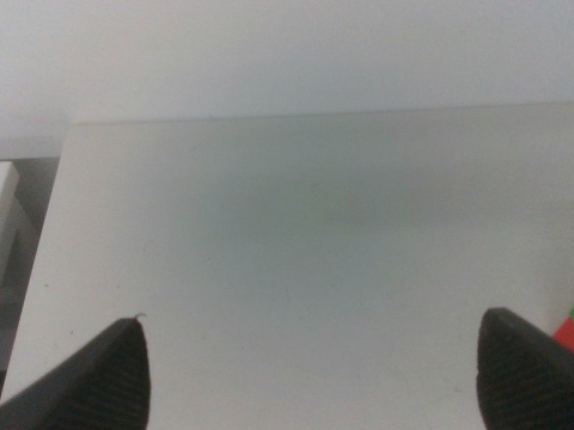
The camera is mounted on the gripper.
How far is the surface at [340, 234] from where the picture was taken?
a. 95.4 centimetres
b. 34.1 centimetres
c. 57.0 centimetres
c
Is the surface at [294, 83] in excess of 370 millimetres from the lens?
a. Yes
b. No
a
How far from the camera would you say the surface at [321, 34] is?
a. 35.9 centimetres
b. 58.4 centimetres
b
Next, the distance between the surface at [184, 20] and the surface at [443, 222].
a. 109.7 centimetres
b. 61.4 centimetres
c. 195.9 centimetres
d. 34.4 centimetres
d
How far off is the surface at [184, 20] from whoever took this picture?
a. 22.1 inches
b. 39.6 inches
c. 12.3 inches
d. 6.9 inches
a
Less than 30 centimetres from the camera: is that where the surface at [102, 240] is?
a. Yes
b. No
b
